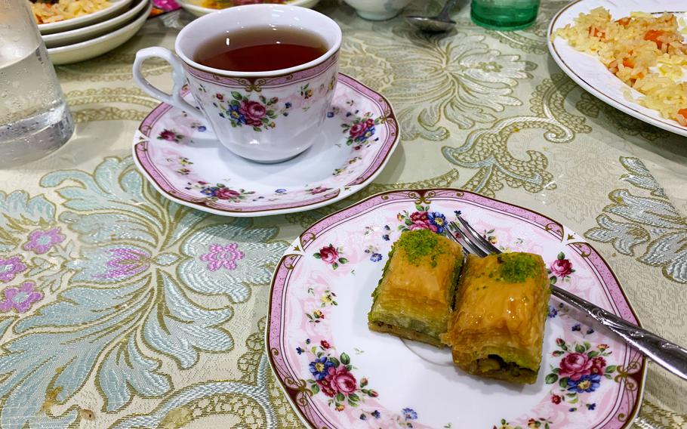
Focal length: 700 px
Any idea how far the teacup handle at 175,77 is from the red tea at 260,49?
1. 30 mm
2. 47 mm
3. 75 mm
2.
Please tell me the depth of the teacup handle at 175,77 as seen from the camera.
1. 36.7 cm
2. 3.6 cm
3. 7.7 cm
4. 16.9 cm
1.
